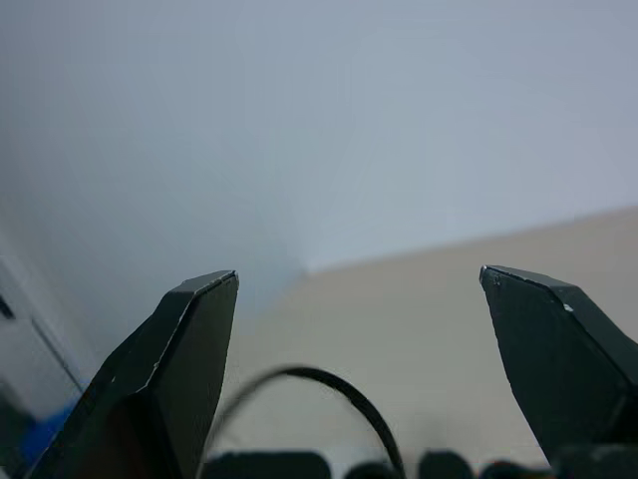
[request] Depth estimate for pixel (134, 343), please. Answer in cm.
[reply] 7 cm.
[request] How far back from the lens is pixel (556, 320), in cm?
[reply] 7 cm.
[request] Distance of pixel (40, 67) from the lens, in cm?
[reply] 83 cm.
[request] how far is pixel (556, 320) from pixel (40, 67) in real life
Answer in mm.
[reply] 1052 mm.
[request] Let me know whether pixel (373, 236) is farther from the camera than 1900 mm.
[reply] No.
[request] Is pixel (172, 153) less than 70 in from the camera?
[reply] Yes.
